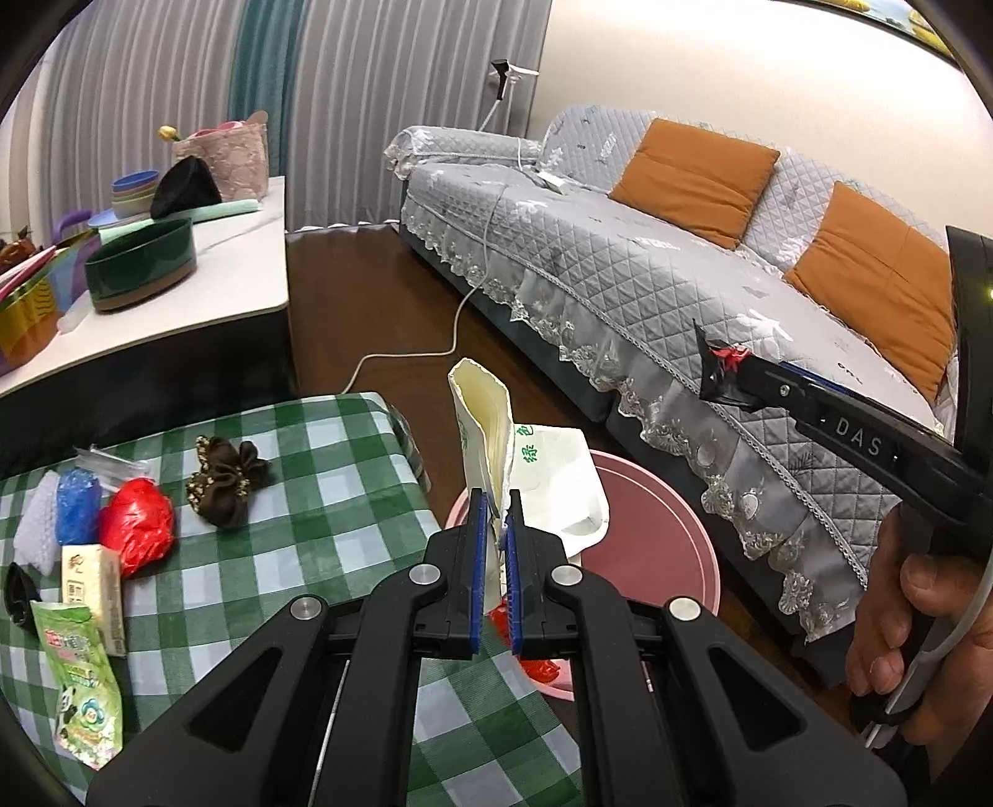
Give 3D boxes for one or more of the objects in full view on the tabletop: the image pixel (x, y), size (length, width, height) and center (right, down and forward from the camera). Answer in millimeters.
brown hair scrunchie: [218, 492], [66, 61, 36], [-194, 58, 218] mm

